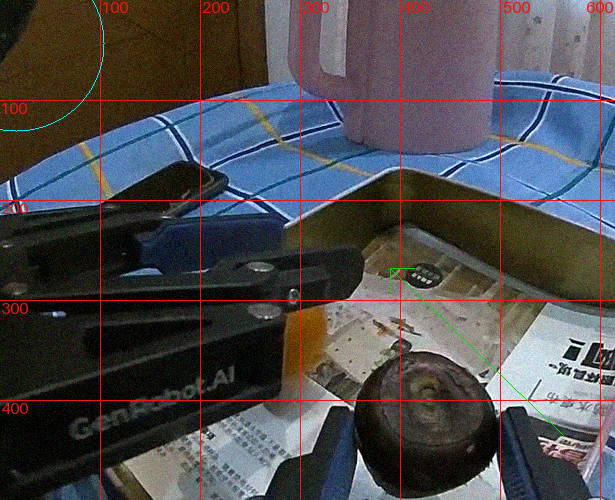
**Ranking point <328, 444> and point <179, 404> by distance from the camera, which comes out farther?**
point <328, 444>

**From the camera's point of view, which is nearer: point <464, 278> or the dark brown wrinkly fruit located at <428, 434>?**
the dark brown wrinkly fruit located at <428, 434>

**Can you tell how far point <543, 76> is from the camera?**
about 41.0 cm

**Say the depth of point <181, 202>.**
about 33.0 cm

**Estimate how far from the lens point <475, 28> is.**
about 33.5 cm

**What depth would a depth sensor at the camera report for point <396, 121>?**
about 37.9 cm

